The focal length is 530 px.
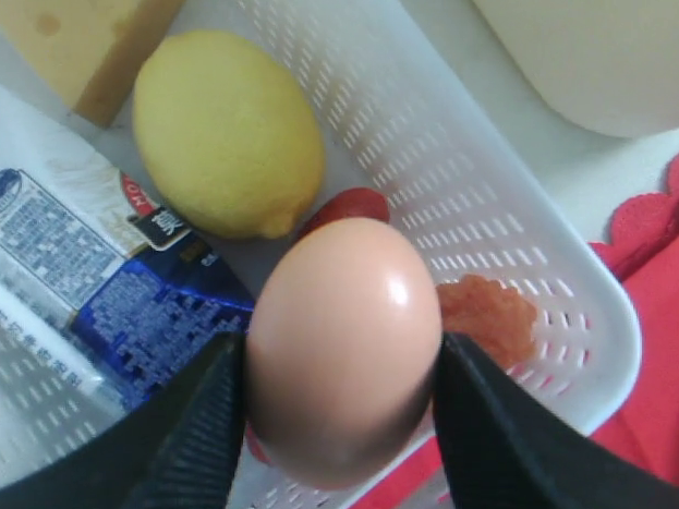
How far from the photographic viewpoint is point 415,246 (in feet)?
0.65

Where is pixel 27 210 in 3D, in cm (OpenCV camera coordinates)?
(-8.3, -1.2, 14.4)

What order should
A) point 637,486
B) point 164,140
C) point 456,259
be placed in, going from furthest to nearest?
point 456,259, point 164,140, point 637,486

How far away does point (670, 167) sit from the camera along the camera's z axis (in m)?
0.23

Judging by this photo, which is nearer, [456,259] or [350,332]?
[350,332]

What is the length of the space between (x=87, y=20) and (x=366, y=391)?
144mm

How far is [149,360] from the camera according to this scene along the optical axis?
0.472 ft

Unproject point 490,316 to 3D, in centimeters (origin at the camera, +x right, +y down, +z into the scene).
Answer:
(4.1, 1.7, 14.6)

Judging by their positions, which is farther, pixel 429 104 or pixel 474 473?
pixel 429 104

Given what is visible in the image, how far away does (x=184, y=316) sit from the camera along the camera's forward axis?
0.15 metres

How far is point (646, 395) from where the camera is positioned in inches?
8.33

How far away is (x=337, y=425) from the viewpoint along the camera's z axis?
0.324ft

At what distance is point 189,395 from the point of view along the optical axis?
8.9 cm

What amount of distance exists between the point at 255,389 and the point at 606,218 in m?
0.17

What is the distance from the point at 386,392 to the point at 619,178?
173 millimetres

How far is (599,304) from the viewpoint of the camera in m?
0.13

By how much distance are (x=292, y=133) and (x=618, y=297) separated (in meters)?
0.09

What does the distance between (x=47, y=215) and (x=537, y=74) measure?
17.9 centimetres

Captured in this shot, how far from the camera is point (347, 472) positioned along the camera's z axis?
0.10m

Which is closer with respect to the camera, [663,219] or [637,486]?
[637,486]

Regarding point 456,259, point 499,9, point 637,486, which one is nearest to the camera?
point 637,486

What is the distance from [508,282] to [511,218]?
2.6 centimetres

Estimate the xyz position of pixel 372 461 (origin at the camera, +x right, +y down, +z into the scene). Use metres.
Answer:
(0.006, 0.039, 0.105)
